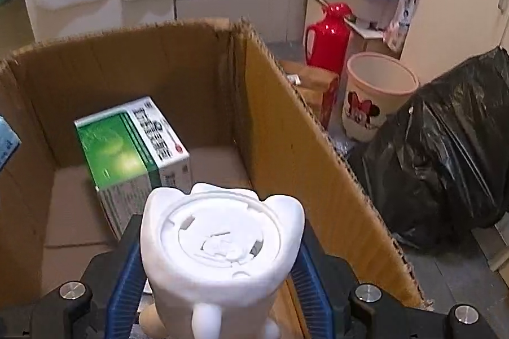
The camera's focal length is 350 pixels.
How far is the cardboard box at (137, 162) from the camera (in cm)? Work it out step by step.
Real span ≈ 7.5 cm
Opposite edges: (92, 181), (182, 145)
Apparent span = √((182 − 92)² + (181 − 145)²) = 97 px
Distance from the camera = focal length × real span ÷ apparent span = 350 × 7.5 ÷ 97 = 27.1 cm
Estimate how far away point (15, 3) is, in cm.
225.6
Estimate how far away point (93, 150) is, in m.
0.270
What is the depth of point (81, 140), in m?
0.281
